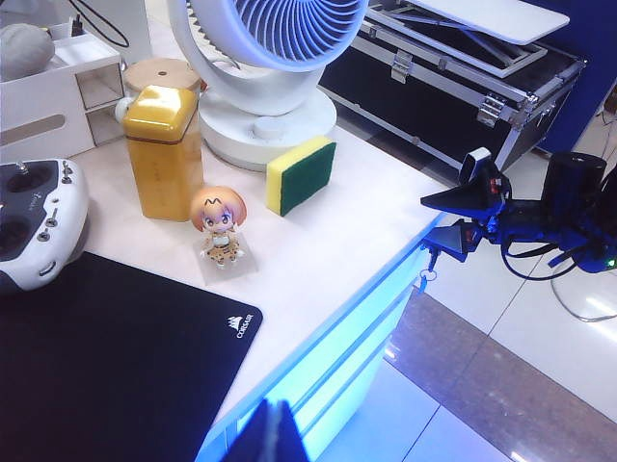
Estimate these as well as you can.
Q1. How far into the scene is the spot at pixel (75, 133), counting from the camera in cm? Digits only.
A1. 58.4

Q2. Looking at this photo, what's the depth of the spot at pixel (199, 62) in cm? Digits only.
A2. 55.8

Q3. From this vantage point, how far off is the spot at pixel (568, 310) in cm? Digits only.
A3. 145.5

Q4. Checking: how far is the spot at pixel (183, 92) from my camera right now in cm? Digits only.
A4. 48.8

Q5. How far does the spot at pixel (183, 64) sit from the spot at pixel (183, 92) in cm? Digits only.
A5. 18.2

